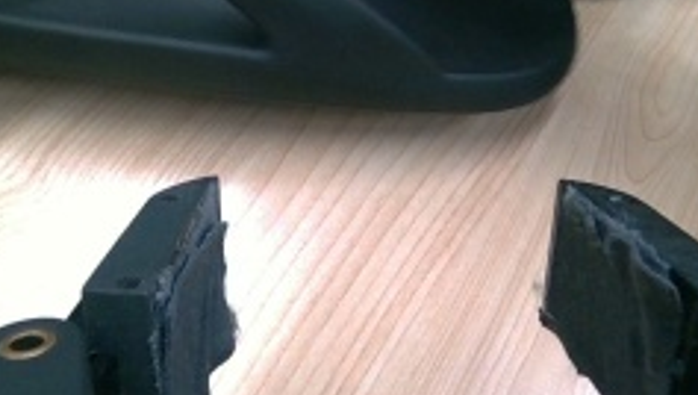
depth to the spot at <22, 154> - 20.2 cm
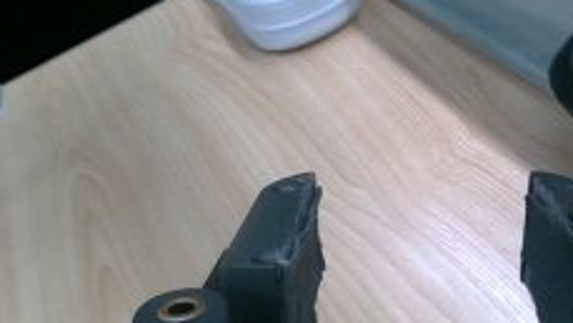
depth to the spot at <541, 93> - 26.9 cm
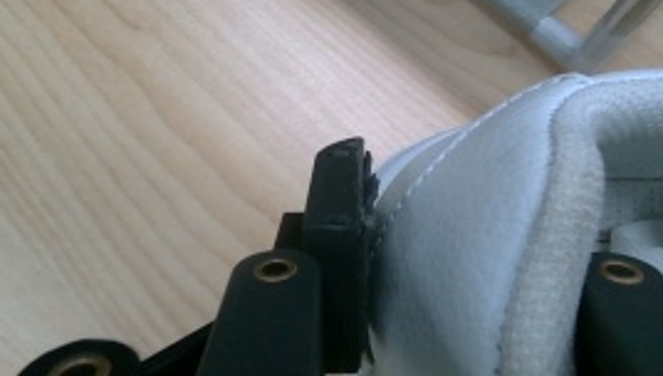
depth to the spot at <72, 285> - 20.2 cm
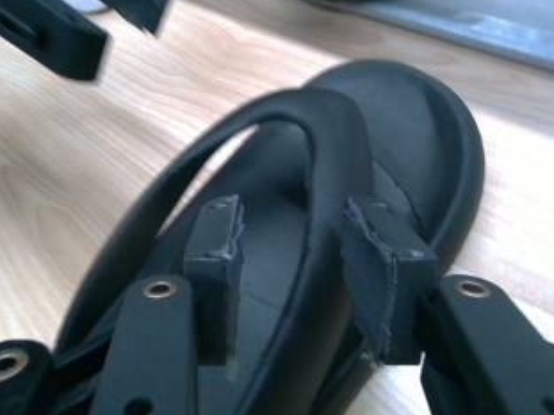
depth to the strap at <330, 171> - 11.6 cm
